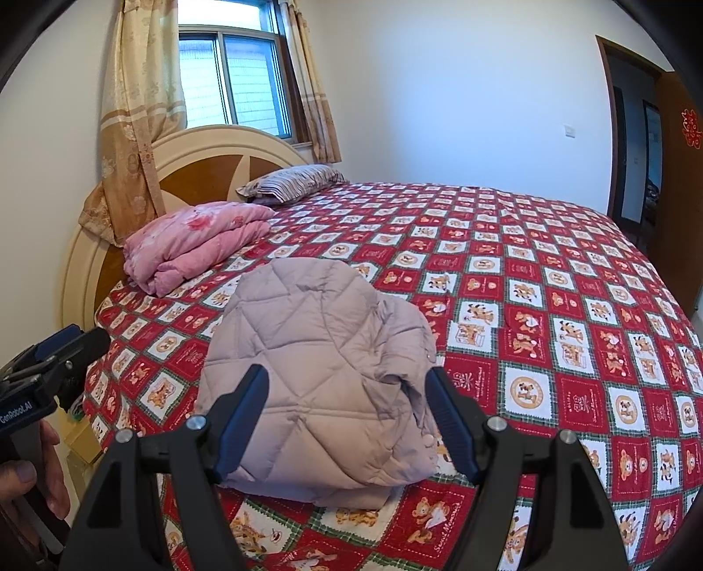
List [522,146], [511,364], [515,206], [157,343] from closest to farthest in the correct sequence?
1. [511,364]
2. [157,343]
3. [515,206]
4. [522,146]

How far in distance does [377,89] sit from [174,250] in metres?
2.12

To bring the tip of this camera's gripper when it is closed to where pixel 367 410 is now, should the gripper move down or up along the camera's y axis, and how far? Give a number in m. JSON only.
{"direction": "down", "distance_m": 0.061}

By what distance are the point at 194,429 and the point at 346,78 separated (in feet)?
8.63

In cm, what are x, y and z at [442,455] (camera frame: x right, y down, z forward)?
(11.1, 17.3, 25.1)

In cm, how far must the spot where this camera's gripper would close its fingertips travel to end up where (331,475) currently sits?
13.0

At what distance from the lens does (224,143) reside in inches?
46.63

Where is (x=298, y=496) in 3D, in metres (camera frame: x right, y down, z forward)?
(-0.043, 0.191, 0.210)

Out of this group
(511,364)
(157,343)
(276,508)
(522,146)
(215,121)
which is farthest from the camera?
(522,146)

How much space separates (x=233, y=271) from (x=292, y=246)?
0.20 m

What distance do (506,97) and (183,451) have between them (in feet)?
8.13

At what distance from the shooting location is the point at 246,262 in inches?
30.39

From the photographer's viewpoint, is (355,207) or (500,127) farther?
(500,127)

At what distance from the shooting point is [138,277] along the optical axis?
2.077ft

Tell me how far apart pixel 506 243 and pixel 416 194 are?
681mm

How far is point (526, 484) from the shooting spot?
188 mm

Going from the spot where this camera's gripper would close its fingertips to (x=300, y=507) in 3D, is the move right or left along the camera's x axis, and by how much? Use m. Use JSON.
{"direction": "left", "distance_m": 0.048}

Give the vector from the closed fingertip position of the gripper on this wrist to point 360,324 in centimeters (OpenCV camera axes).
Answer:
(2.0, -0.9, 18.8)

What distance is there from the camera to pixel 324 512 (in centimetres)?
22.2

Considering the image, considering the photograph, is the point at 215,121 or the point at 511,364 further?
the point at 215,121

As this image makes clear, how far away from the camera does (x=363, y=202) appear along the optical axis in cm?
116.8

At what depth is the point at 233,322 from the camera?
1.127ft

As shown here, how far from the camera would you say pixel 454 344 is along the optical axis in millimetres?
395

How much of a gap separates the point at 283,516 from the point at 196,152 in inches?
57.50

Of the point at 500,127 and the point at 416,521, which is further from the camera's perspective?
the point at 500,127

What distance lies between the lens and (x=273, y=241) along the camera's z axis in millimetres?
885

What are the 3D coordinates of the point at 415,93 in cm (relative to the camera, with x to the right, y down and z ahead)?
(59.7, -170.3, 167.1)
